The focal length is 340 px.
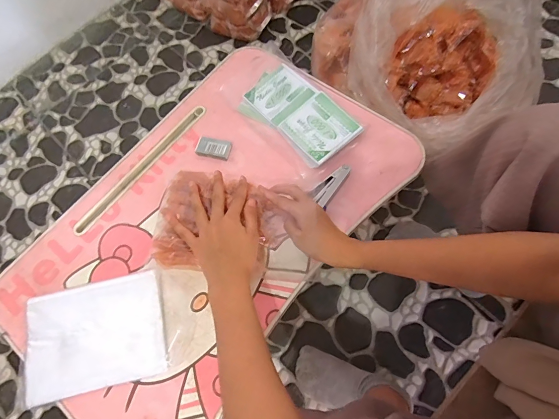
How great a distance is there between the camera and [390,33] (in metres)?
0.539

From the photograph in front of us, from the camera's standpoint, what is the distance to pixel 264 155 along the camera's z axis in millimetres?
531

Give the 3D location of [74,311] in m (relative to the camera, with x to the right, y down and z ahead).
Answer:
(-0.275, 0.137, 0.469)

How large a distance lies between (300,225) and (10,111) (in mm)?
930

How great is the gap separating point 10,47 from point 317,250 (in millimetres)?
1049

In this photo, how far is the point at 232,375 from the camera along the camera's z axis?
0.290 meters

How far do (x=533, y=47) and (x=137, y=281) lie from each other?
790 mm

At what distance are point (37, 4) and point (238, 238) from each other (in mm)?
970

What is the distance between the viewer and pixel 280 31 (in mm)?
925

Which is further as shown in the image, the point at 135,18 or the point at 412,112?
the point at 135,18

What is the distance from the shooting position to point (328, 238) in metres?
0.400

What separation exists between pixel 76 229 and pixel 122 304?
0.150 meters

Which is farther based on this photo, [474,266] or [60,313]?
[60,313]

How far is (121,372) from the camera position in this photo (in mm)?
437

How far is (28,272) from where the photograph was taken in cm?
51.1

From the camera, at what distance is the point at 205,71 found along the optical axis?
0.915 metres

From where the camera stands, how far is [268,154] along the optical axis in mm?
529

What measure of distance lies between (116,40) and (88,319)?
0.828 m

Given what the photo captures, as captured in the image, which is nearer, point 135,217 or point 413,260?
point 413,260

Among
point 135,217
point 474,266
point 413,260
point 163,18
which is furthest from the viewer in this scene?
point 163,18

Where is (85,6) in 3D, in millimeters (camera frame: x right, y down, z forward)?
(-541, -571, 976)

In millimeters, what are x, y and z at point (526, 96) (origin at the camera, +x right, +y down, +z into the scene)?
(446, -204, 584)

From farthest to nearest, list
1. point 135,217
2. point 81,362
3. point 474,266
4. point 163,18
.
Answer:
1. point 163,18
2. point 135,217
3. point 81,362
4. point 474,266
